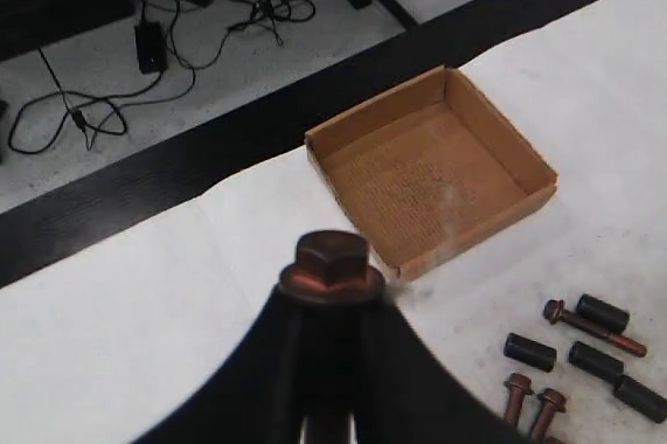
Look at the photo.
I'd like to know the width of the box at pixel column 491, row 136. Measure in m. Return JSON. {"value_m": 0.162}
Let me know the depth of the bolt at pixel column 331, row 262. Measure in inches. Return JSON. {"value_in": 4.0}
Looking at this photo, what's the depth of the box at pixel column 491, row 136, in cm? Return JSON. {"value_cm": 52.0}
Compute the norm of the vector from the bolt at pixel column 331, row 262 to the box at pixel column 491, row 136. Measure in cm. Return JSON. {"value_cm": 44.6}
